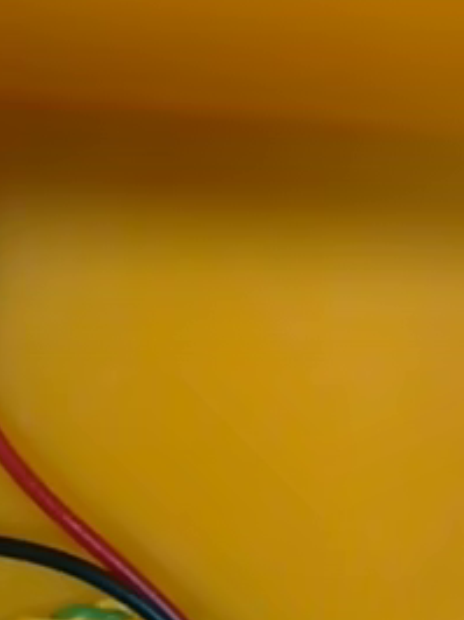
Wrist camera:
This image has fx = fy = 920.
Let me know whether the surface at (183, 145) is farther from the camera than 0.04 m.
yep
What's the camera depth reading for the surface at (197, 567)?
0.092 m
Estimate the camera's range to the surface at (204, 502).
0.091 m
Is the surface at (339, 189) less than 0.05 m from the camera?
nope
Depth to the surface at (115, 532), please.
0.091 m
What's the range from the camera to the surface at (243, 143)?
0.085 m
